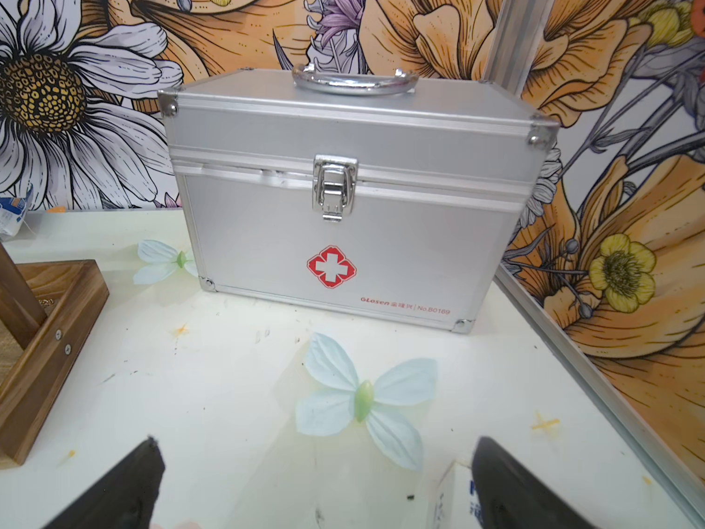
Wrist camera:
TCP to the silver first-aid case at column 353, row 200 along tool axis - 16 centimetres
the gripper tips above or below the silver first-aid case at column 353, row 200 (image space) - below
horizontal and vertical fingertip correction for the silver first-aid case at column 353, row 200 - right 3 centimetres, then up 3 centimetres
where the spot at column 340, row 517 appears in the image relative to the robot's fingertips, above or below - below
